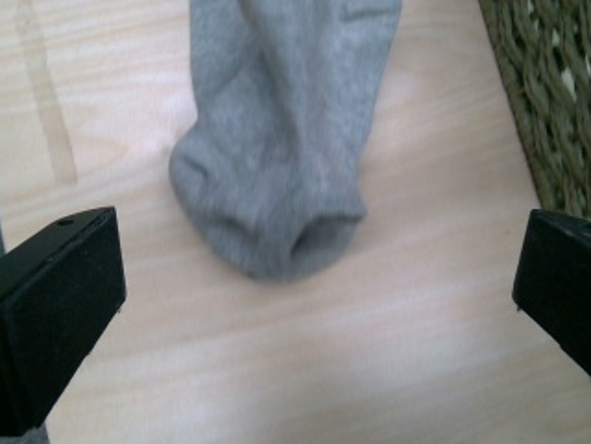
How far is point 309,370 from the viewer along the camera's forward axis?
17.4cm

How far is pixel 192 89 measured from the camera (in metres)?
0.178

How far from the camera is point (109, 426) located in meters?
0.168

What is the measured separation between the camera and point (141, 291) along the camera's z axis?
0.564 ft

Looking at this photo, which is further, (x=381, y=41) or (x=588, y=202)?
(x=381, y=41)

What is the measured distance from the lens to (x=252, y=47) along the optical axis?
6.85 inches

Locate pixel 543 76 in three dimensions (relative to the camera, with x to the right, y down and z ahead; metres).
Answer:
(0.099, -0.058, 0.159)

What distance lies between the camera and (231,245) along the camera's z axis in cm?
17.1

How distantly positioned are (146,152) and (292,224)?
0.073 metres

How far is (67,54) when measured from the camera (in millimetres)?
176

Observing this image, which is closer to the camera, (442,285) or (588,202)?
(588,202)

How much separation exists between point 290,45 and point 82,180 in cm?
10.6

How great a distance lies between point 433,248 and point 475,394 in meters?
0.067

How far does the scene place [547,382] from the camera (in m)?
0.178

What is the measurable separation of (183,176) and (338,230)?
70 millimetres

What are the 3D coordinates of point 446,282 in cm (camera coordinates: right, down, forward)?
(6.7, 2.7, 17.8)

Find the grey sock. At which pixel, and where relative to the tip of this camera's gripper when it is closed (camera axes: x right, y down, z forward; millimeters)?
(279,139), offset (-15, -37, 57)
